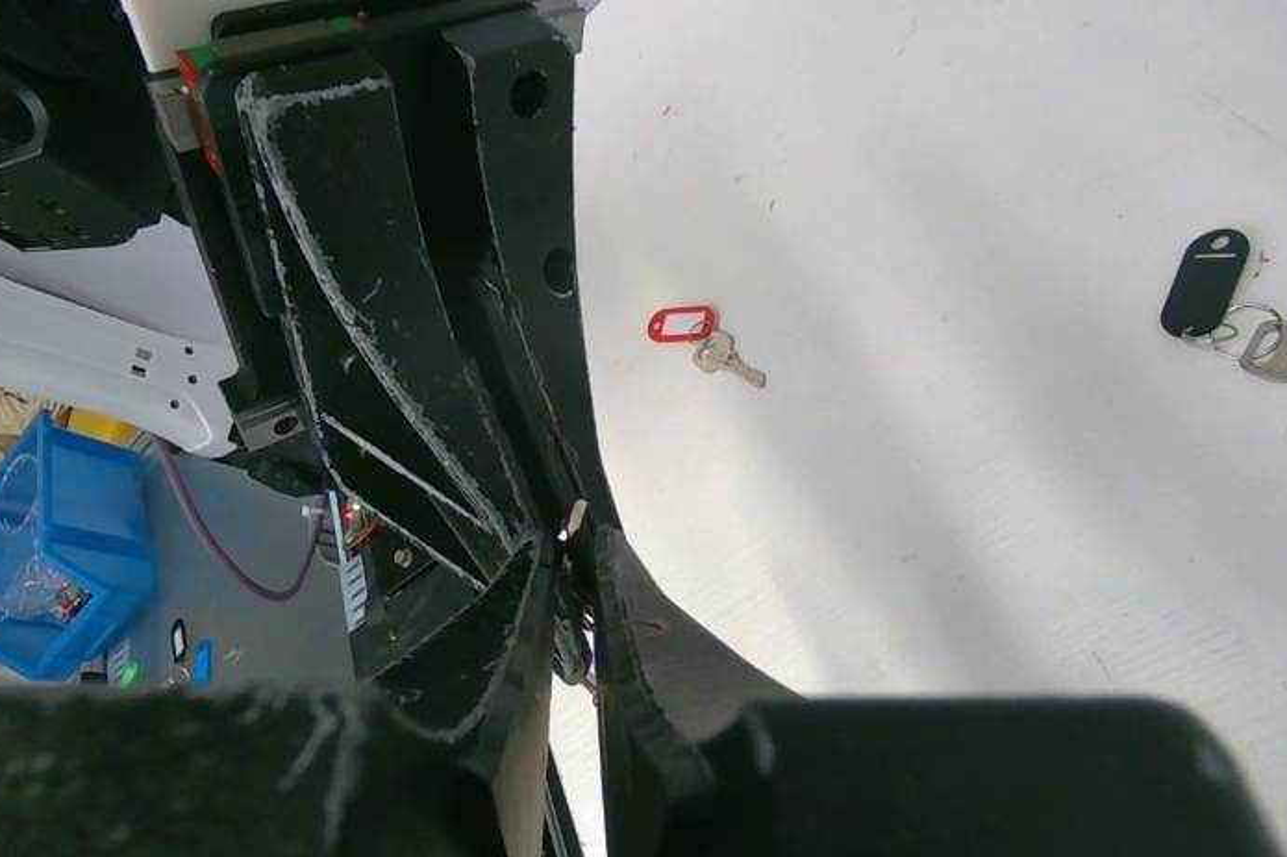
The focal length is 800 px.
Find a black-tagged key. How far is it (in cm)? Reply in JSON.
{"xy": [1212, 282], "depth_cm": 32.5}
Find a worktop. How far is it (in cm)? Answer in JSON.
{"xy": [999, 558], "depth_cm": 34.7}
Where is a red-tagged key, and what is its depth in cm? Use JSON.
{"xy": [687, 330], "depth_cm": 48.8}
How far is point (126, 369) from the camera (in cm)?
46.5
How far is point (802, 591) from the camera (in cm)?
39.7
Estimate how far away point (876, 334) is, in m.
0.413
